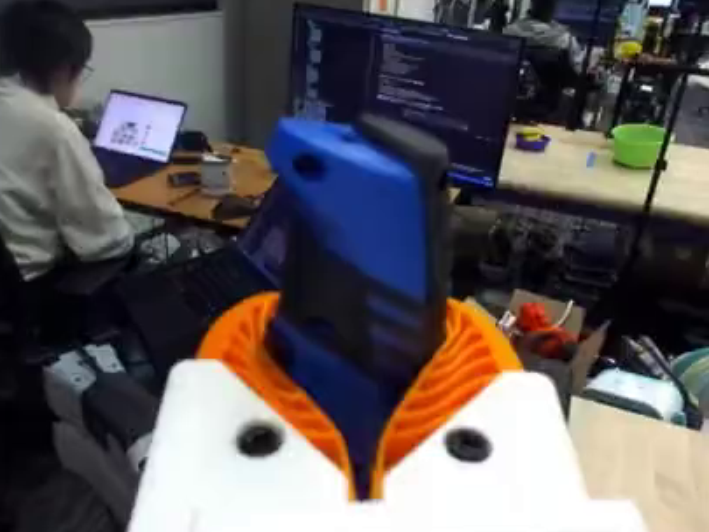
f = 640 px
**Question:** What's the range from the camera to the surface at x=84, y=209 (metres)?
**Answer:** 1.551 m

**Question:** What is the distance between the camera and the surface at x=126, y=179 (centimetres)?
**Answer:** 188.7 cm

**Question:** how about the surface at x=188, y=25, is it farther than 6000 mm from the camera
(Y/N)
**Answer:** N

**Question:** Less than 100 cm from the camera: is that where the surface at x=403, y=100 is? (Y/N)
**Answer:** N

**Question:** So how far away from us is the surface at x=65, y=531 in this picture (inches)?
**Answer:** 65.5 in

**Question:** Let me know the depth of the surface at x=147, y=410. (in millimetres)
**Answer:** 537 mm

